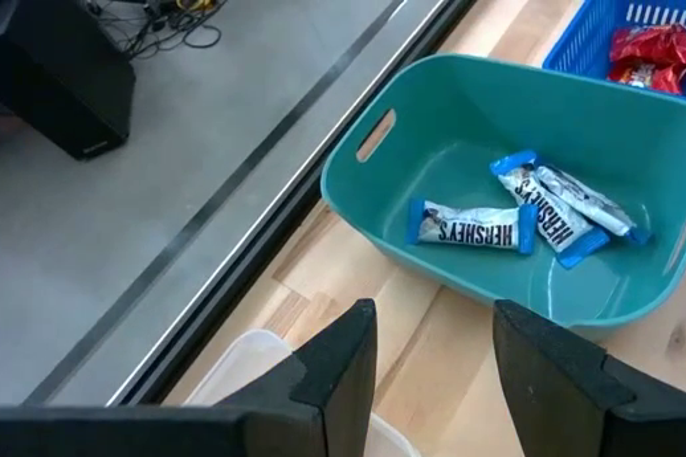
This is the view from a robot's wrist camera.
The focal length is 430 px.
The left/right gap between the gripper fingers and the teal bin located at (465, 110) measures 41mm right.
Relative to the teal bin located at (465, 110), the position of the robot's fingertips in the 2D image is lower.
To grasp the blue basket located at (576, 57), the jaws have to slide right.
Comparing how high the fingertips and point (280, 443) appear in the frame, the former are higher.
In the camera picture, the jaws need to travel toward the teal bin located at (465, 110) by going up.
